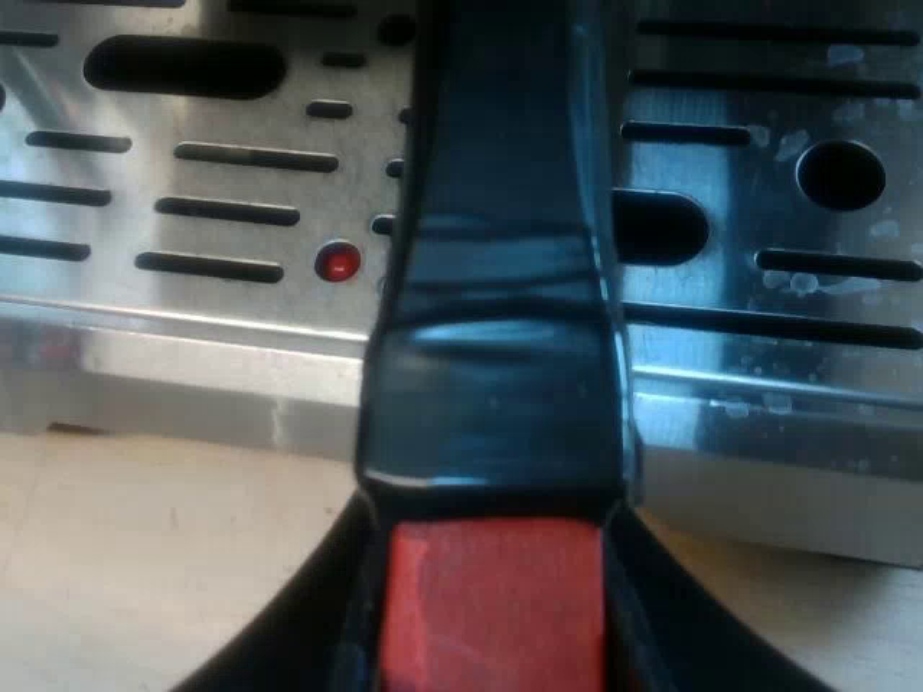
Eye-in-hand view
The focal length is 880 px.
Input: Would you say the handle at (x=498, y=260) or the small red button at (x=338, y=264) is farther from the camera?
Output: My answer is the small red button.
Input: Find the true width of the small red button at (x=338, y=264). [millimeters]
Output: That'd be about 11 millimeters.
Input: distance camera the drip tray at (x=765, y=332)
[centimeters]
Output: 19.2 centimeters from the camera.
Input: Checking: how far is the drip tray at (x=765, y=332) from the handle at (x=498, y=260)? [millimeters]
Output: 103 millimeters
